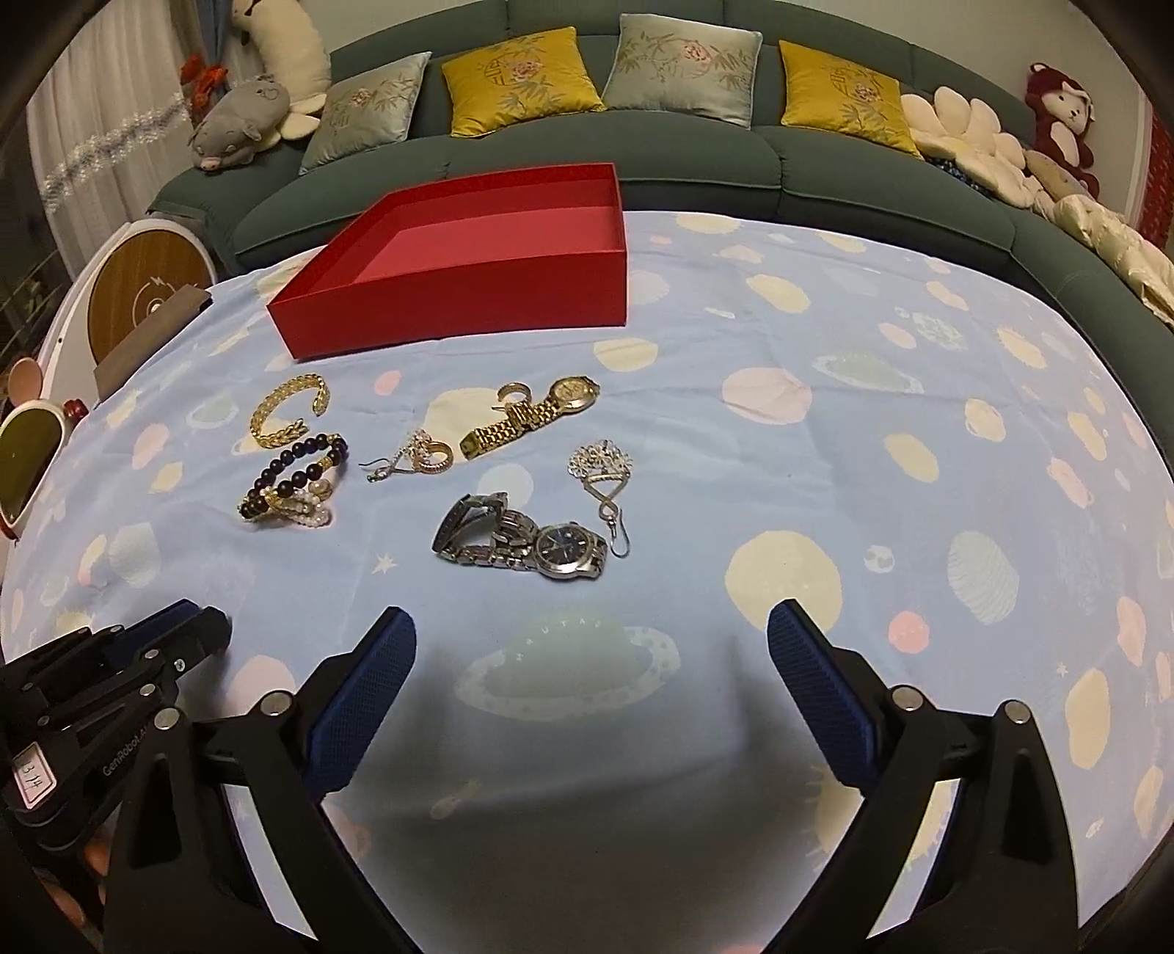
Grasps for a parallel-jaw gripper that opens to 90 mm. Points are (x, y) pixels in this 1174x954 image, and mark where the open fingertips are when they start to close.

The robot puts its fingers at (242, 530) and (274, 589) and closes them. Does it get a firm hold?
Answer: No

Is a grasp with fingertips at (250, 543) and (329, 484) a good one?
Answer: No

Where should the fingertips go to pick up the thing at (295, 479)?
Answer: [[281, 552], [335, 421]]

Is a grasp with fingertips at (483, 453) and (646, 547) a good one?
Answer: No

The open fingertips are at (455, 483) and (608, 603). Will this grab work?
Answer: Yes

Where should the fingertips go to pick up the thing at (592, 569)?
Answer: [[498, 564], [512, 491]]

